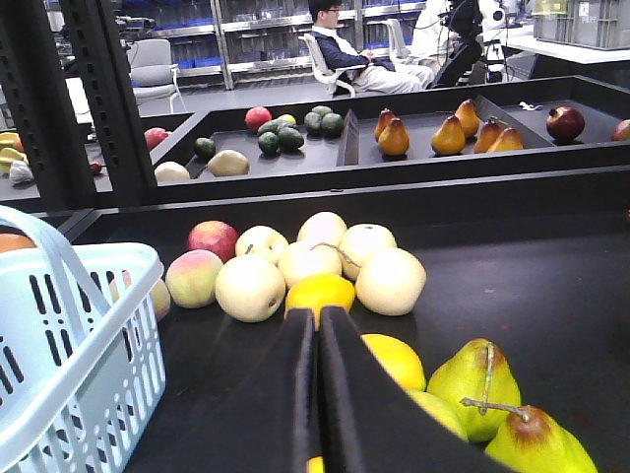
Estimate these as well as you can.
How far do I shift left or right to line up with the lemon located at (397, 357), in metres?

Right by 0.078 m.

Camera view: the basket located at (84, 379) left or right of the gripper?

Left.

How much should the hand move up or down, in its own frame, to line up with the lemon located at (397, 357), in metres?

Down by 0.200 m.

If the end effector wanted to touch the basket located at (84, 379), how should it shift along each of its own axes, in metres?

Left by 0.160 m / down by 0.157 m / forward by 0.183 m.

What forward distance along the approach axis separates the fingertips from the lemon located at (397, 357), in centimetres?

Approx. 26.3 cm.

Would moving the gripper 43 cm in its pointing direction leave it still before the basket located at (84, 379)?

No.

